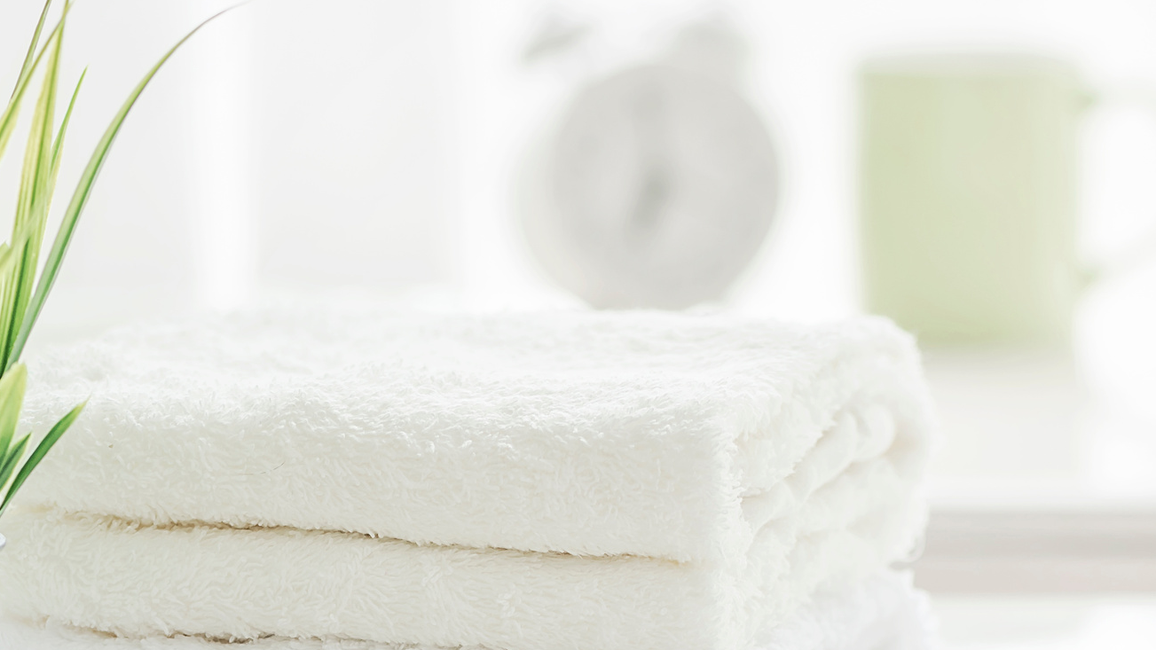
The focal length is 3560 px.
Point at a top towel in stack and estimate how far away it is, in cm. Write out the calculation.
Pixel: (467, 478)
Edge pixels: (20, 502), (921, 463)
Apparent size = sqrt((921 - 20)**2 + (502 - 463)**2) = 902 px
Actual size ~ 26.6 cm
Distance = focal length * actual size / apparent size = 3560 * 26.6 / 902 = 105.0 cm
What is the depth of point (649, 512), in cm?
101.4
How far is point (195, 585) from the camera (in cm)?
104.8
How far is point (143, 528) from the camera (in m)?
1.057
